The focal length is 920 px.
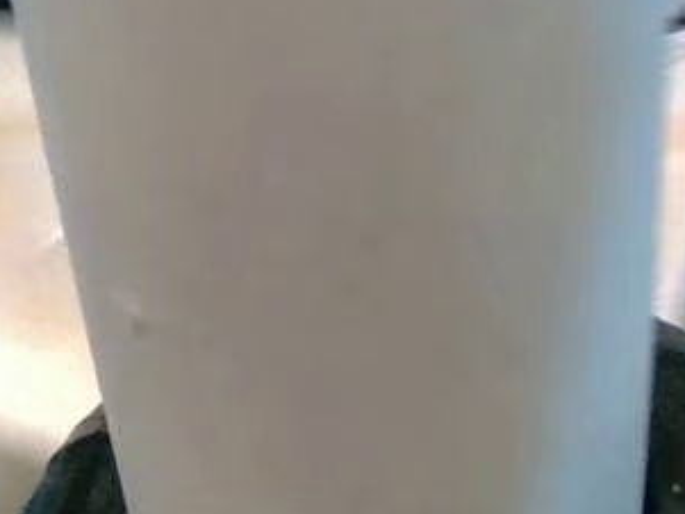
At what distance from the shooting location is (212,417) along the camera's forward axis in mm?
56

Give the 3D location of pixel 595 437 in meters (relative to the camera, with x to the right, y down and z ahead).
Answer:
(0.016, 0.011, 0.060)

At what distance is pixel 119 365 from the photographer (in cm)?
5.7

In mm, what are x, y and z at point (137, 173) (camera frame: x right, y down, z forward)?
(-12, -5, 53)

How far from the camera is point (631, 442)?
6.2 cm

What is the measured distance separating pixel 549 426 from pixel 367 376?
1.2 centimetres

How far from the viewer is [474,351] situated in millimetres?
54

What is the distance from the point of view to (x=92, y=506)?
60 mm

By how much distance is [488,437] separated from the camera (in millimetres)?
56

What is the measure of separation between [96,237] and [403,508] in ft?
0.081

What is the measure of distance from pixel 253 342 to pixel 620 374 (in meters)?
0.024

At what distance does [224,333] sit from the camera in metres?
0.054

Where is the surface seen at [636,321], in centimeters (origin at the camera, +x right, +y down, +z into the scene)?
(1.9, 0.4, 6.0)

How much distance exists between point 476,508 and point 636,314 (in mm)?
16

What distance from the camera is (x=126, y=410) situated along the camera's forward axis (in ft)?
0.192

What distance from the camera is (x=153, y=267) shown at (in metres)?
0.054
